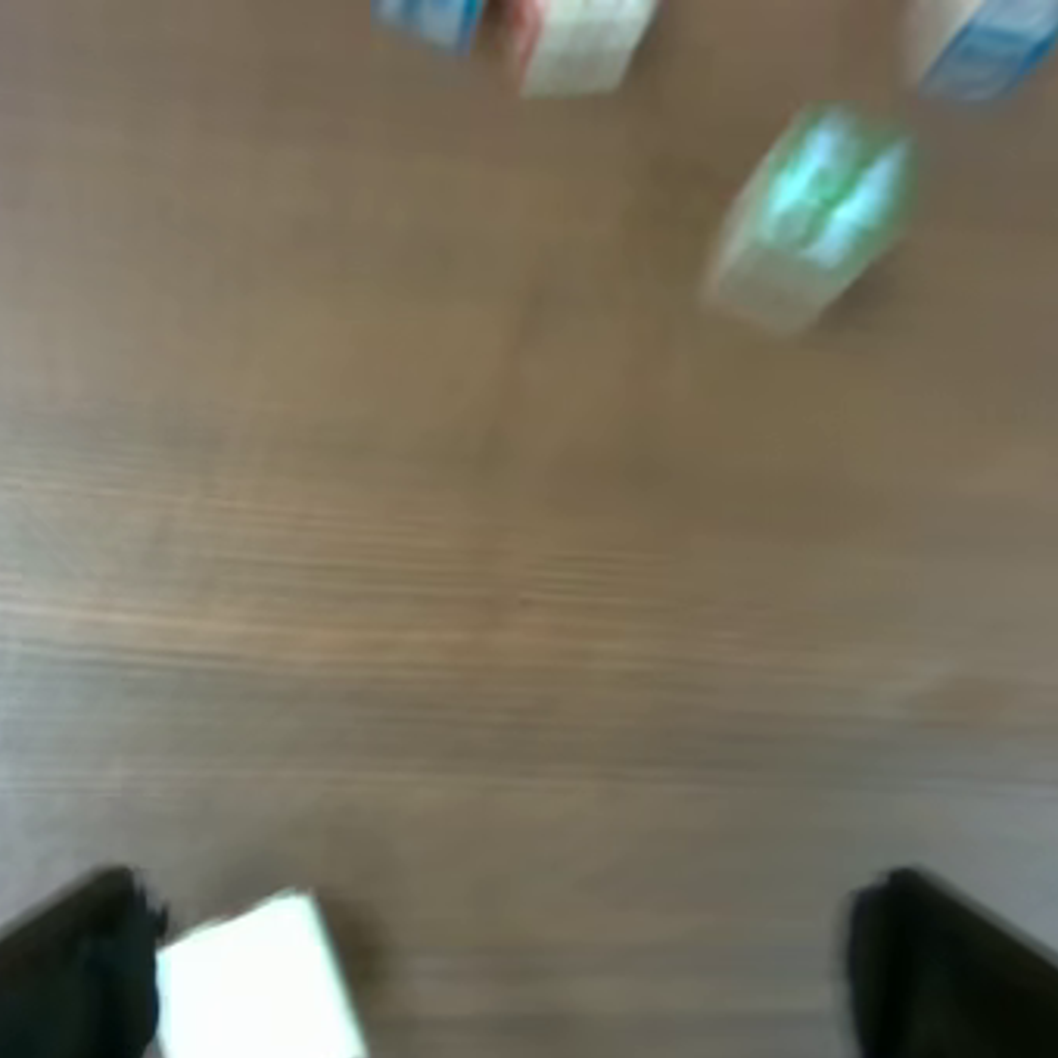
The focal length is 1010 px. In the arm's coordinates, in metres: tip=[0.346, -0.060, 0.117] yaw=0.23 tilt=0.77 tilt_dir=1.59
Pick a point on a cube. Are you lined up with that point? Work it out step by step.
Cube: pixel (819, 213)
Where the gripper would land if it went straight down: (404, 888)
Error right in the image ≈ 0.092 m
Error up in the image ≈ 0.158 m
Image right, in the arm's axes = (cos(yaw), sin(yaw)) = (cos(0.23), sin(0.23)) = (0.974, 0.228)
Image up, in the arm's axes = (-sin(yaw), cos(yaw)) = (-0.228, 0.974)
Move = error right × image right + error up × image up = 0.092 × (0.974, 0.228) + 0.158 × (-0.228, 0.974) = (0.054, 0.175) m
Goal = tip + move = (0.346, -0.060) + (0.054, 0.175) = (0.400, 0.115) m
Length of the move = √(0.054² + 0.175²) = 0.183 m
Lined up (within 0.02 m)? 0.183 ≥ 0.02, so no
